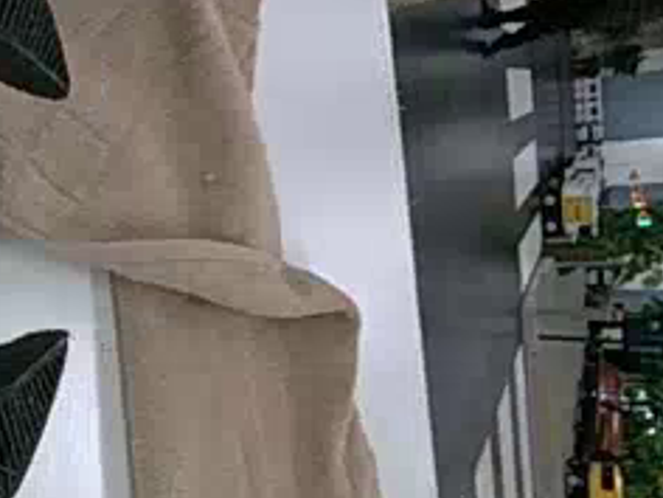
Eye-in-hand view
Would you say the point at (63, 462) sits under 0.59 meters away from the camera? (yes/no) yes
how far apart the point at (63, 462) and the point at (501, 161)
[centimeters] about 591.3 centimeters
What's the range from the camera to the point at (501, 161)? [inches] about 230.5 inches
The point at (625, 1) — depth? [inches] about 178.0 inches
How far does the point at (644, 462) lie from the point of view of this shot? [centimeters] about 989.6 centimeters
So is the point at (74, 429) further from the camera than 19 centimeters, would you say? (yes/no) yes
